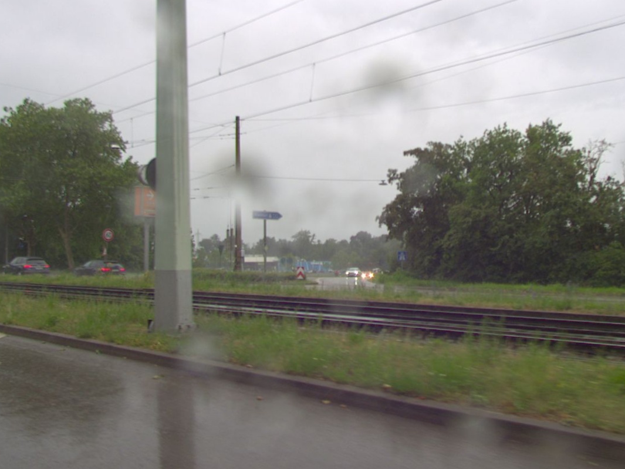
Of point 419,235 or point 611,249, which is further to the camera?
point 419,235

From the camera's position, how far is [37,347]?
10210 mm

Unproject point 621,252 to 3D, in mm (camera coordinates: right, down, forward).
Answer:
(18102, 1032, 33276)

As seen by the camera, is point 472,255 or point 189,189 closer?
point 189,189

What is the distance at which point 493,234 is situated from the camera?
38.6 m

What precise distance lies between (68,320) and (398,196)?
1536 inches

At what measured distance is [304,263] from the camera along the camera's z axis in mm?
37153

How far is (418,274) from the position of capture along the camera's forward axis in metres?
50.6

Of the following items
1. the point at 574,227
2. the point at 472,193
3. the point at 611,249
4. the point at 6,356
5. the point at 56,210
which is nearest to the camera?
the point at 6,356

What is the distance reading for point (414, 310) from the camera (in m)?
15.1

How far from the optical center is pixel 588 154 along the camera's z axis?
37.4 meters

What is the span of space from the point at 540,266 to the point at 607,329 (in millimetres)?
28124

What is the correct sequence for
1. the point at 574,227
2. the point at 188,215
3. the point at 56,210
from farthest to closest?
1. the point at 56,210
2. the point at 574,227
3. the point at 188,215

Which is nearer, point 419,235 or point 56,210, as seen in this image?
point 419,235

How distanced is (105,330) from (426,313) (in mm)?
8064

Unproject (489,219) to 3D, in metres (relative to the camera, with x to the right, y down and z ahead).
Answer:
(12.11, -0.98, 39.28)

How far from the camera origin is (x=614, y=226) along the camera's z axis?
34.8 meters

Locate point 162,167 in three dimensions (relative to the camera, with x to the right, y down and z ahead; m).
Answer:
(-2.35, -1.02, 9.39)

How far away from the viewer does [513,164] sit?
1642 inches

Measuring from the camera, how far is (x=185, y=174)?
9371 millimetres

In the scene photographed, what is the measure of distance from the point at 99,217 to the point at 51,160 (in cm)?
1010

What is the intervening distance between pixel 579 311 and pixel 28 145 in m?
60.0

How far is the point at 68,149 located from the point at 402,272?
36559mm
